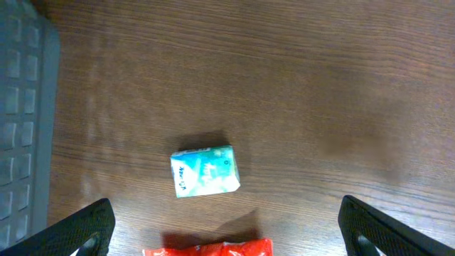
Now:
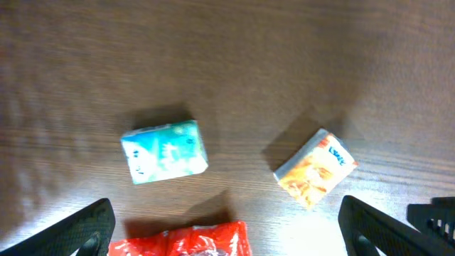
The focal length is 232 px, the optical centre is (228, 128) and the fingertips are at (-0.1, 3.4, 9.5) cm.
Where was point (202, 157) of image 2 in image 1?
[235, 177]
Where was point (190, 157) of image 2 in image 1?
[226, 176]
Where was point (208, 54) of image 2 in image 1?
[244, 92]
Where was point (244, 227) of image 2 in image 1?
[270, 245]
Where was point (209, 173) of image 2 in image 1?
[240, 193]
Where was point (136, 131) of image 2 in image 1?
[183, 152]
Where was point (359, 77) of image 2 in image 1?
[375, 114]
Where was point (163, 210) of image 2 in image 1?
[197, 225]
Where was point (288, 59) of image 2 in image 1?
[311, 97]
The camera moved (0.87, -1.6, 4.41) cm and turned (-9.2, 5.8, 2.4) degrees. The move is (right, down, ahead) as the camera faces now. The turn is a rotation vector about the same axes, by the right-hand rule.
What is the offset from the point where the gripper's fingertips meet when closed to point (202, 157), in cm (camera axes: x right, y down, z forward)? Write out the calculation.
Match in image 1: (235, 177)
Lens distortion: small
Without the rotation = (235, 177) rotated by (9.2, -5.8, -2.4) degrees = (213, 139)
Shift in y = 139 - 157 = -18 px
Pixels from centre = 139 - 128 = 11 px
Depth = (focal length * move down - pixels from centre * move ahead) / shift = (232 * (-1.6) - 11 * 4.41) / (-18) = (-371.2 - 48.51) / (-18) = -419.71 / (-18) = 23.3 cm
Right of the camera = (x - centre x) * depth / focal length = (202 - 228) * 23.3 / 232 = -2.6 cm
Down from the camera = (y - centre y) * depth / focal length = (157 - 128) * 23.3 / 232 = 2.9 cm
Offset = (right, down, depth) - fingertips = (-2.6, 2.9, 23.3) - (-0.1, 3.4, 9.5) = (-2.5, -0.5, 13.8) cm
Would the fingertips close on that exact spot? no
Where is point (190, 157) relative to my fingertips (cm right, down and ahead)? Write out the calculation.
Match in image 1: (226, 176)
Lens distortion: small
Without the rotation = (226, 176) rotated by (9.2, -5.8, -2.4) degrees = (204, 139)
Shift in y = 139 - 157 = -18 px
Pixels from centre = 139 - 128 = 11 px
Depth = (focal length * move down - pixels from centre * move ahead) / shift = (232 * (-1.6) - 11 * 4.41) / (-18) = (-371.2 - 48.51) / (-18) = -419.71 / (-18) = 23.3 cm
Right of the camera = (x - centre x) * depth / focal length = (190 - 228) * 23.3 / 232 = -3.8 cm
Down from the camera = (y - centre y) * depth / focal length = (157 - 128) * 23.3 / 232 = 2.9 cm
Offset = (right, down, depth) - fingertips = (-3.8, 2.9, 23.3) - (-0.1, 3.4, 9.5) = (-3.7, -0.5, 13.8) cm
Would the fingertips close on that exact spot? no
